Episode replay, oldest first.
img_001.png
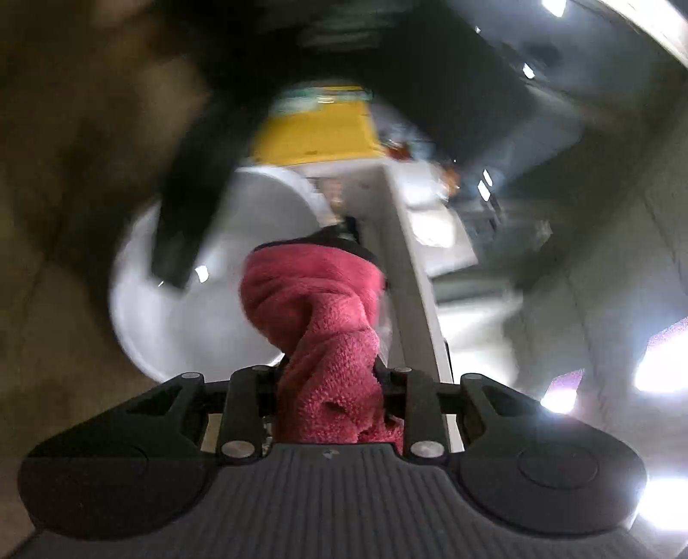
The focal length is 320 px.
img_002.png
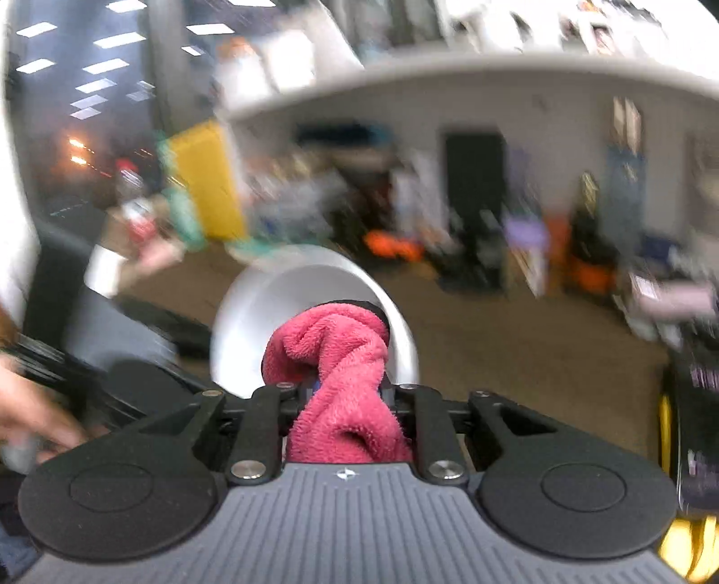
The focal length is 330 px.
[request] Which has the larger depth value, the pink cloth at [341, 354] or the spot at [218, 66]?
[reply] The spot at [218, 66].
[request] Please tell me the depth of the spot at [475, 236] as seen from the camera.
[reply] 33 centimetres.
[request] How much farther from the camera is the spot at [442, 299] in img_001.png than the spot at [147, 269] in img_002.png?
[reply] 242 centimetres.
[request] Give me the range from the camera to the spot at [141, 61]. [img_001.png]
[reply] 15 centimetres.
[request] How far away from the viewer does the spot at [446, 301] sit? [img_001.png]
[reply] 299 centimetres.
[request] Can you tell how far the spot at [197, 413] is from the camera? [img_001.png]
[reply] 8 centimetres.
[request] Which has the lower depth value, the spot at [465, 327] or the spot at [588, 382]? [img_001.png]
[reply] The spot at [588, 382].
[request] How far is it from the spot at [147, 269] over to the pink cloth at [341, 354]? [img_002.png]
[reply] 58 centimetres.
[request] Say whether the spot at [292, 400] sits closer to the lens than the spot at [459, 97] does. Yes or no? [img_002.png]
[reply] Yes.
